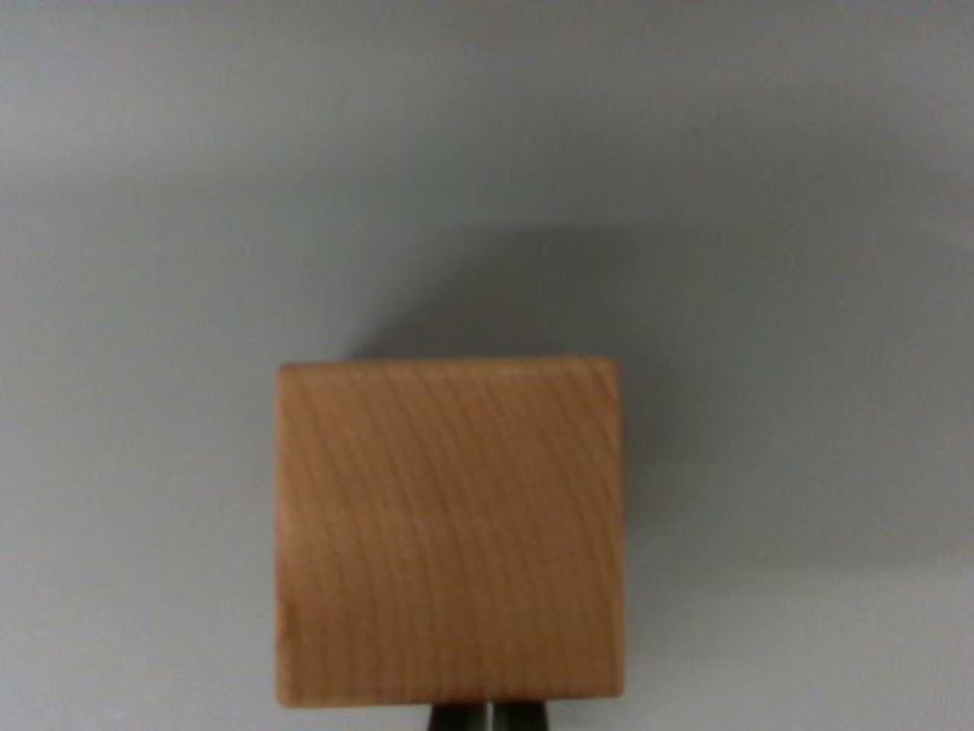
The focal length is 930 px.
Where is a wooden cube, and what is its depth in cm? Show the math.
Pixel: (451, 532)
Edges: (277, 536), (622, 528)
Apparent span = √((622 - 277)² + (536 - 528)²) = 345 px
Actual span ≈ 4.4 cm
Depth = focal length · actual span / apparent span = 930 · 4.4 / 345 = 11.9 cm
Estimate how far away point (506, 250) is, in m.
0.161
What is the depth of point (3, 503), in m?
0.160
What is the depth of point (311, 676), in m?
0.118
